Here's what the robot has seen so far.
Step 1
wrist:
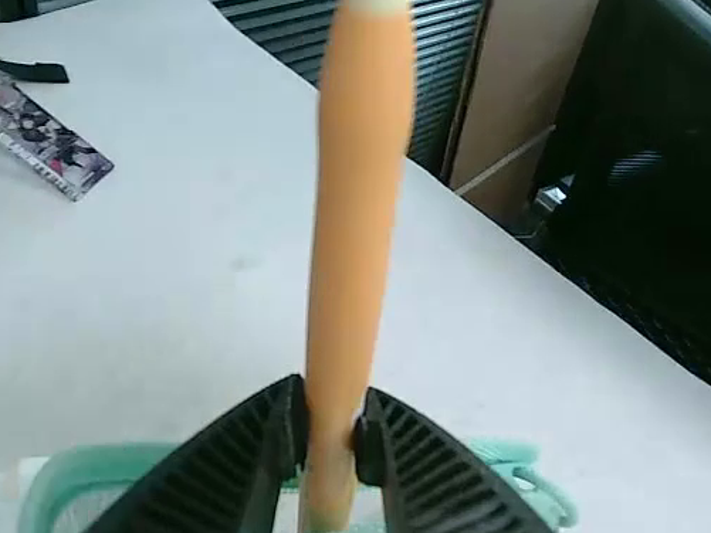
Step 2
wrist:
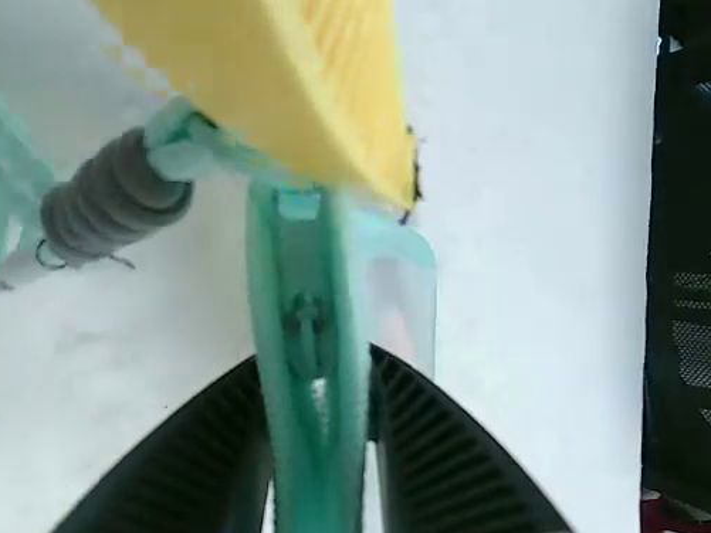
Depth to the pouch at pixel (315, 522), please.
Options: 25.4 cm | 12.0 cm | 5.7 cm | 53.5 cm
12.0 cm
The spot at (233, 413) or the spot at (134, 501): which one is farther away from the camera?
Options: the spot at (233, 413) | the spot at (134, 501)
the spot at (233, 413)
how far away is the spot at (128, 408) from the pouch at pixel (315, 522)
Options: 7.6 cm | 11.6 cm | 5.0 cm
11.6 cm
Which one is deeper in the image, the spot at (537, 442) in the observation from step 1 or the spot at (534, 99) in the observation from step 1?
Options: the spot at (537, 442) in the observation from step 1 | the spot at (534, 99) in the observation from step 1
the spot at (534, 99) in the observation from step 1
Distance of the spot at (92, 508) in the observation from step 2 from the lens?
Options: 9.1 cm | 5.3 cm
9.1 cm
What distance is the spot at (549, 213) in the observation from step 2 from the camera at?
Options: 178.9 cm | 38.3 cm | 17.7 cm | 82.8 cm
38.3 cm
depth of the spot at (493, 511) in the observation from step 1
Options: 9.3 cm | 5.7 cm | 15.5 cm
9.3 cm
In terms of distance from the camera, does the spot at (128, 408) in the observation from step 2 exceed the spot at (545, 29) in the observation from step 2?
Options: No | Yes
No
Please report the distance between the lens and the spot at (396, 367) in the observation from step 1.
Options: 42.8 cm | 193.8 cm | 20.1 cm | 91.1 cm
42.8 cm
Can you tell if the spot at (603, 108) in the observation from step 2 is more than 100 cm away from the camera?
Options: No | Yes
No
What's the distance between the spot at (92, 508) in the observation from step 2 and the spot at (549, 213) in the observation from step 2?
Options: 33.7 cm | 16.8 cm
33.7 cm
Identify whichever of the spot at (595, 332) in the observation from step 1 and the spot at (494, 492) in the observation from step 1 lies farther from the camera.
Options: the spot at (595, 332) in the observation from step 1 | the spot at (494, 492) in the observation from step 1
the spot at (595, 332) in the observation from step 1
